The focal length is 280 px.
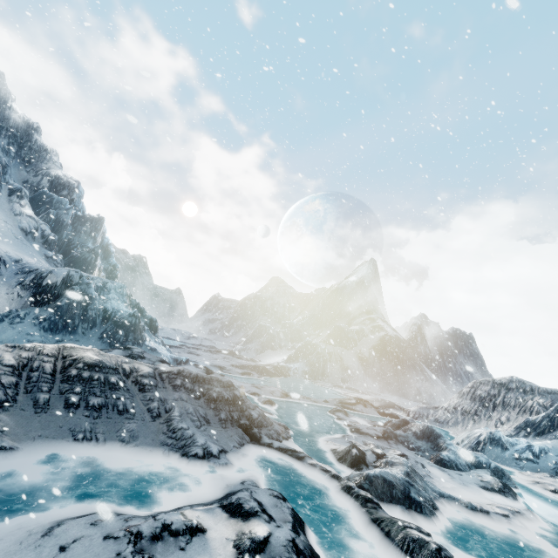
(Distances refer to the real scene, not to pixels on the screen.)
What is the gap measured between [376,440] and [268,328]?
1838 inches

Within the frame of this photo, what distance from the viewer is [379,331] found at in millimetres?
54938

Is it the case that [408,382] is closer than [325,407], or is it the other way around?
[325,407]

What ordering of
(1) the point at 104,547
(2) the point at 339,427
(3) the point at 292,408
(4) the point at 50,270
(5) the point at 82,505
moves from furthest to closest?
(4) the point at 50,270 > (3) the point at 292,408 > (2) the point at 339,427 > (5) the point at 82,505 > (1) the point at 104,547

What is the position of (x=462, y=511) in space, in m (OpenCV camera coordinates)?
(4.74, 6.00, 7.20)

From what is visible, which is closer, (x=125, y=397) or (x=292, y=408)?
(x=125, y=397)

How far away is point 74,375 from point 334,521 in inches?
291

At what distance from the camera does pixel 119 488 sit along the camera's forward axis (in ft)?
17.1

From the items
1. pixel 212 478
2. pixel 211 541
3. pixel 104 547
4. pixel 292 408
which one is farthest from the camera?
pixel 292 408

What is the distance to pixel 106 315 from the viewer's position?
65.4 feet

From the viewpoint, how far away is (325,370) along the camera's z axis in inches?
1683

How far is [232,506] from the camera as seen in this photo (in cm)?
447

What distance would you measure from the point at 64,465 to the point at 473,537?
907 cm

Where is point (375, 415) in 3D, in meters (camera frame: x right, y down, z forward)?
(7.00, 9.92, 20.28)

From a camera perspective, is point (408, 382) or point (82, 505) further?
point (408, 382)

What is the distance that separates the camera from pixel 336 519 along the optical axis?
5.86 metres

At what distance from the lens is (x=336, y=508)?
20.3ft

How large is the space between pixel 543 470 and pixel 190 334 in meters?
70.1

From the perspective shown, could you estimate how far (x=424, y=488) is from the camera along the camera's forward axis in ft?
25.1

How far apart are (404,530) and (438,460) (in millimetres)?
7267

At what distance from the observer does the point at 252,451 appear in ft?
26.3

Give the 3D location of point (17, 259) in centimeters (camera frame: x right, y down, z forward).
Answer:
(-1885, -141, 2008)

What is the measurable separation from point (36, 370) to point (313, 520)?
24.9ft
